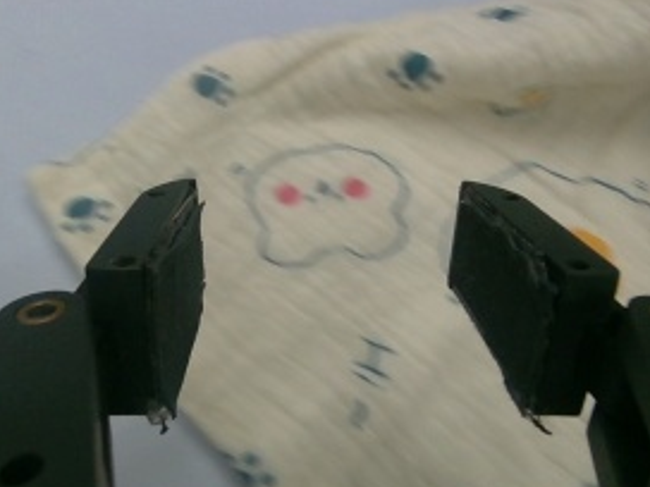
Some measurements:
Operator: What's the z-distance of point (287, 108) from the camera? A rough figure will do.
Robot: It's about 201 millimeters away.
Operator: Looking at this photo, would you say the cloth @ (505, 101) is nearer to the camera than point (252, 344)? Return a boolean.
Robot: false
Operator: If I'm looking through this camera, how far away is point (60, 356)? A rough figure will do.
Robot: 63 millimeters from the camera.
